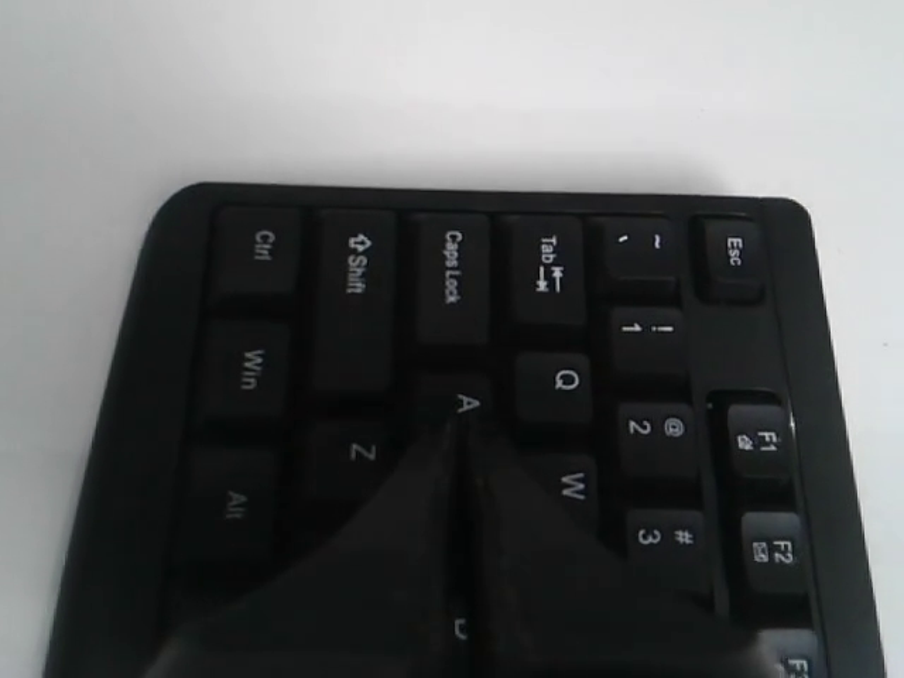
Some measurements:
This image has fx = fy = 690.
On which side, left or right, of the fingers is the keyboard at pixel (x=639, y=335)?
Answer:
Right
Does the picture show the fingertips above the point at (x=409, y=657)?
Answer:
Yes
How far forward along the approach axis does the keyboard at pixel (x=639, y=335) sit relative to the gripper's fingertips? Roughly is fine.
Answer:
Approximately 1in
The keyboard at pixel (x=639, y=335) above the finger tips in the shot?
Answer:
Yes
